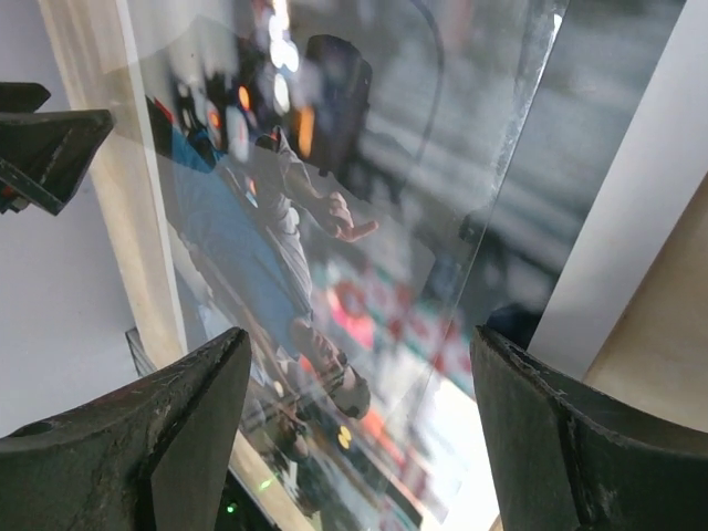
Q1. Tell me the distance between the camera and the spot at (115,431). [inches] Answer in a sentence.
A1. The camera is separated from the spot at (115,431) by 2.8 inches.

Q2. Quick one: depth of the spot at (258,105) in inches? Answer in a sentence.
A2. The range from the camera to the spot at (258,105) is 7.9 inches.

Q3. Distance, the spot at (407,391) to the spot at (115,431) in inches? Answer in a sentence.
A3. The real-world distance between the spot at (407,391) and the spot at (115,431) is approximately 5.3 inches.

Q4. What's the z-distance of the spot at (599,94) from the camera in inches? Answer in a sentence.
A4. From where the picture was taken, the spot at (599,94) is about 3.9 inches away.

